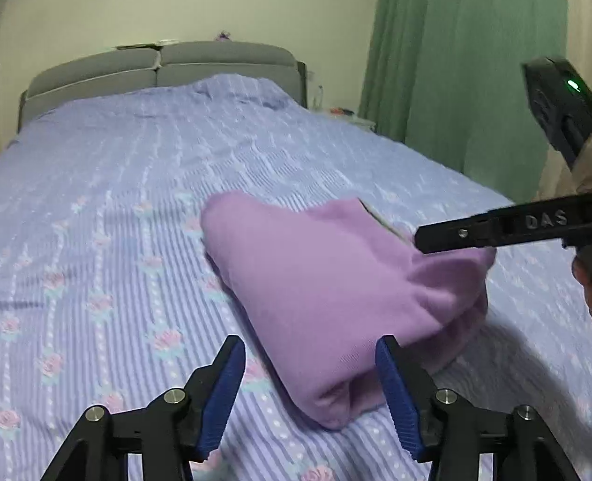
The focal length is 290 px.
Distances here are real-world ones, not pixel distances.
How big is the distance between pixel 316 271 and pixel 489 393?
0.169 metres

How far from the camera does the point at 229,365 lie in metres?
0.093

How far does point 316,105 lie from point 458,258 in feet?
7.252

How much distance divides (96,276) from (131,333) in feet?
0.246

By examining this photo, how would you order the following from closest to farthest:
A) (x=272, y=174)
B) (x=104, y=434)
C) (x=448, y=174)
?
1. (x=104, y=434)
2. (x=272, y=174)
3. (x=448, y=174)

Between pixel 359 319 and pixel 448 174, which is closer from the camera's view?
pixel 359 319

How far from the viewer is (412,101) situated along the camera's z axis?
1617 mm

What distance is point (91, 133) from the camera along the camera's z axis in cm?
69.3

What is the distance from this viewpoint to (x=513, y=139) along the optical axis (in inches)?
41.90

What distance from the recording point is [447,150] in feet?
4.782

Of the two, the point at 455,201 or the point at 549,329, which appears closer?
the point at 549,329

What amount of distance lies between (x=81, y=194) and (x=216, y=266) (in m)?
0.276

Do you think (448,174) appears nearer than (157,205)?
No

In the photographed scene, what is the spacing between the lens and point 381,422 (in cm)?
14.7

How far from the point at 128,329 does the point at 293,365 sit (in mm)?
121

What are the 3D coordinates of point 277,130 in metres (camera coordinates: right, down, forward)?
(-0.050, -0.286, 0.714)

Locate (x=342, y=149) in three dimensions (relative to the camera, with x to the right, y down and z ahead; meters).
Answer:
(0.105, -0.210, 0.638)

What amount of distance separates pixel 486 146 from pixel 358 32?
137.2cm

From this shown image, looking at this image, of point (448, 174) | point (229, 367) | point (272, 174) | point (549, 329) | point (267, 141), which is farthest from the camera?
point (448, 174)

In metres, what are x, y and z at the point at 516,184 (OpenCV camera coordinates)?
(1.082, -0.310, 1.109)

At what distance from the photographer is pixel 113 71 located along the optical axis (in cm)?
119.0

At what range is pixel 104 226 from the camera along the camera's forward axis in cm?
26.5

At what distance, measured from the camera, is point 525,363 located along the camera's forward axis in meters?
0.189
